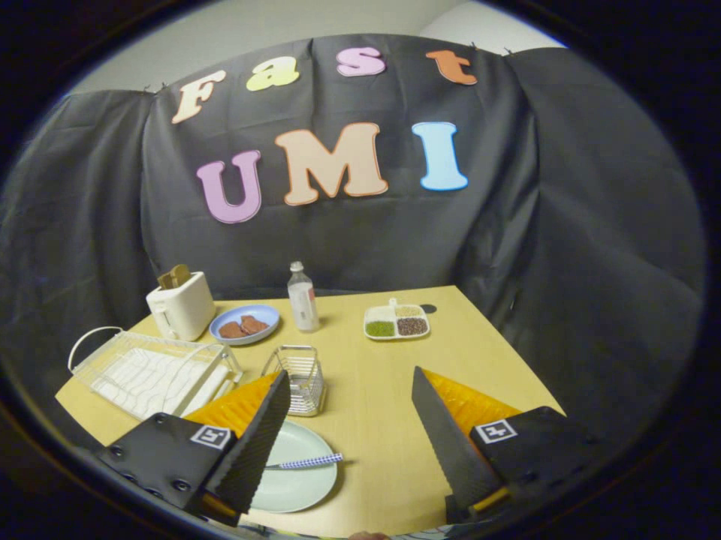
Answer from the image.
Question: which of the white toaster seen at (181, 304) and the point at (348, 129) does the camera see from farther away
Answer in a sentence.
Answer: It's the point at (348, 129).

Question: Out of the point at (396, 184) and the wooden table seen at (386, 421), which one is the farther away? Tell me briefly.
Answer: The point at (396, 184).

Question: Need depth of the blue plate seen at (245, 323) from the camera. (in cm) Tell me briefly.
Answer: Somewhere near 61.6 cm.

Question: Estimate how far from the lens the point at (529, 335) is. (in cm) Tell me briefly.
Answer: Roughly 82.2 cm.

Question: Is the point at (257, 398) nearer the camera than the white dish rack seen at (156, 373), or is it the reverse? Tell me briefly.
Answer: The point at (257, 398), I think.

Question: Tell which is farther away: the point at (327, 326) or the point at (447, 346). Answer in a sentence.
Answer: The point at (327, 326) is farther.

